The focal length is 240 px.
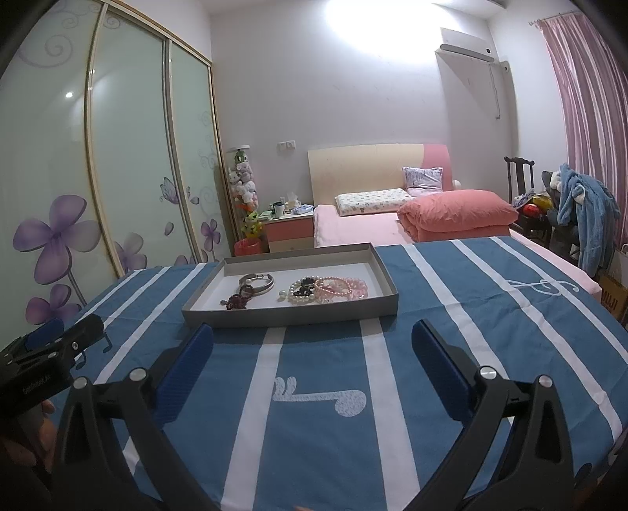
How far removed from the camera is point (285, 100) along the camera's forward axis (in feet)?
6.64

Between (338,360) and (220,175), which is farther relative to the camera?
(220,175)

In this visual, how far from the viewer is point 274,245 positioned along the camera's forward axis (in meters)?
2.23

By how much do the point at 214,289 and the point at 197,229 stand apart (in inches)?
58.27

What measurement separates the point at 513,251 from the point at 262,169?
2275 mm

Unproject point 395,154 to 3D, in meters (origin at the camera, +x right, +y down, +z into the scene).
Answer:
(0.816, -1.007, 2.136)

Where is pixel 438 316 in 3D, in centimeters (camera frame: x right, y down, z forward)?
(17.6, 8.4, 30.1)

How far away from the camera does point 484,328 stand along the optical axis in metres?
0.25

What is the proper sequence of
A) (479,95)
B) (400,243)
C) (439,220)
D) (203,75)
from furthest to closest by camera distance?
(479,95), (203,75), (400,243), (439,220)

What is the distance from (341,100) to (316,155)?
634mm

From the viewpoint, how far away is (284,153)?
7.321 ft

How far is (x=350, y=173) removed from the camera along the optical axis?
87.55 inches

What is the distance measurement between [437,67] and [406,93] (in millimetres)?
604

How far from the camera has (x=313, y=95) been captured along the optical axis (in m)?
2.00

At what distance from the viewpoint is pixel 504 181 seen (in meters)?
2.19

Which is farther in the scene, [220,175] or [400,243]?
[220,175]

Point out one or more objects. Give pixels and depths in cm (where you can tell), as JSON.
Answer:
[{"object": "white pearl bracelet", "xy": [300, 297]}, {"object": "silver bangle", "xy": [257, 280]}, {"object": "pink bead bracelet", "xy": [345, 287]}, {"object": "shallow grey tray", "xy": [291, 317], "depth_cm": 32.3}]

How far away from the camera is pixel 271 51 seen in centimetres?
179.8
